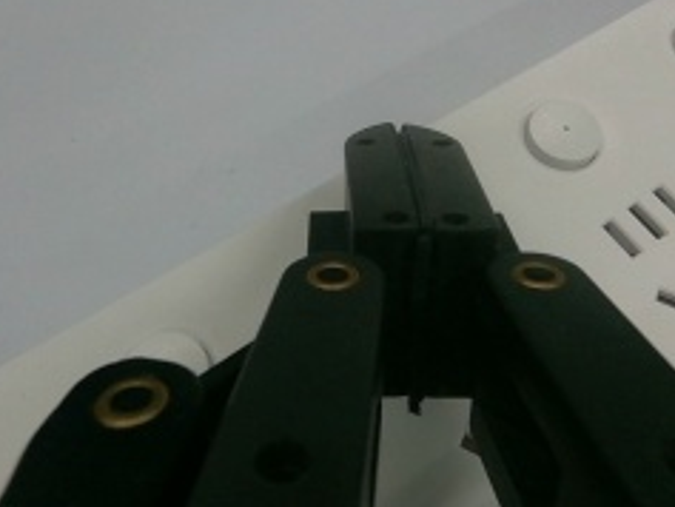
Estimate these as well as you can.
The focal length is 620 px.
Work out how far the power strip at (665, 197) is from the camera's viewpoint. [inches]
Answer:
4.5 in
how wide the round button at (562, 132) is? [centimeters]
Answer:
1.4 cm
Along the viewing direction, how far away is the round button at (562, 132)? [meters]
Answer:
0.120 m
